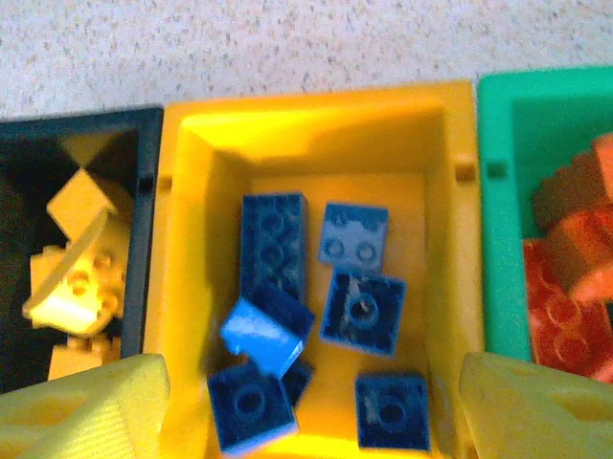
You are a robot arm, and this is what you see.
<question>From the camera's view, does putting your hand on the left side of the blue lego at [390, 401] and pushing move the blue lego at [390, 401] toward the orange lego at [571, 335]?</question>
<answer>Yes</answer>
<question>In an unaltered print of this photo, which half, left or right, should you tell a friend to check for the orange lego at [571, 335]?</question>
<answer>Right</answer>
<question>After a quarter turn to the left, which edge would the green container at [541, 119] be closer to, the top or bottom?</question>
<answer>Top</answer>
